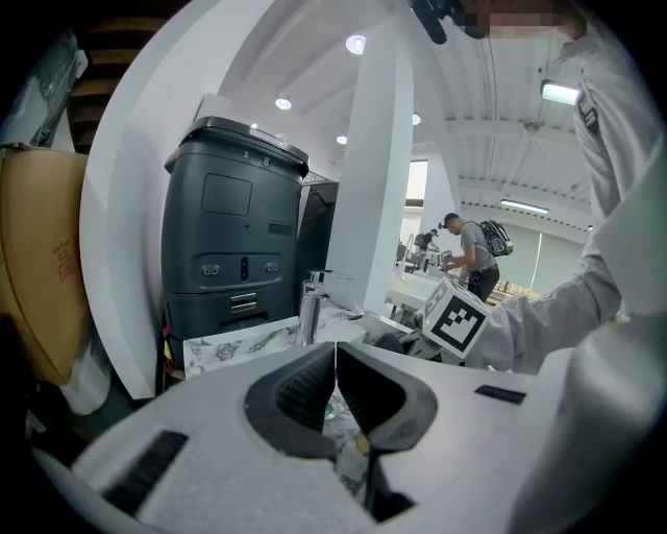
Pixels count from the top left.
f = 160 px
Next, the distance between the dark grey machine at 235,241 and pixel 449,146. (Unit: inches) Just the number.
=> 115.9
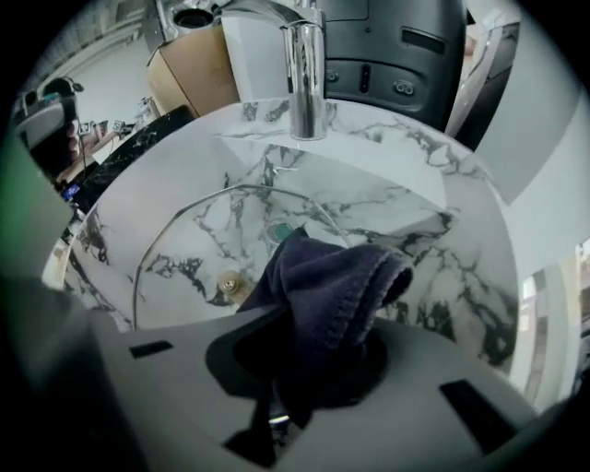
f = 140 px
Next, the distance between pixel 209,140 and the lid at 184,221. (Unit: inches) Just the number.
=> 7.1
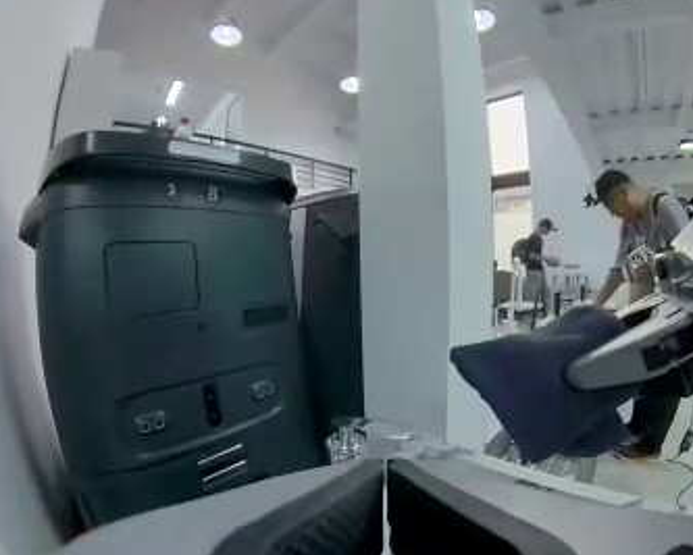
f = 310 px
Next, the distance between pixel 296,462 and the dark cabinet at 163,321. (Unit: inches) Just the number.
=> 17.8
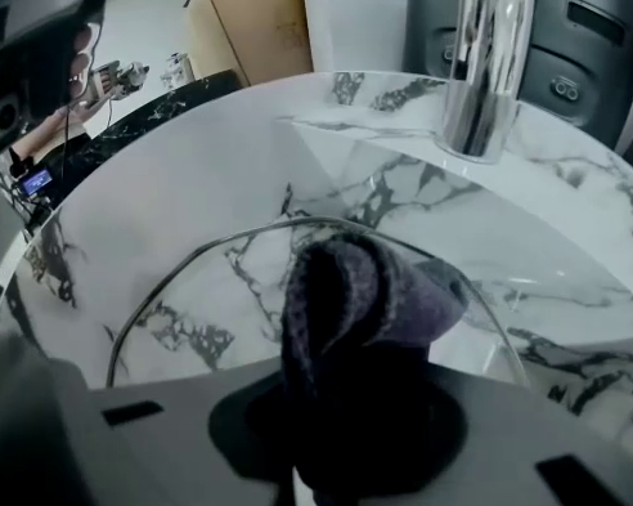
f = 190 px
Next, the distance between pixel 481,361 and pixel 380,77. (Unit: inches) Just the number.
=> 11.3
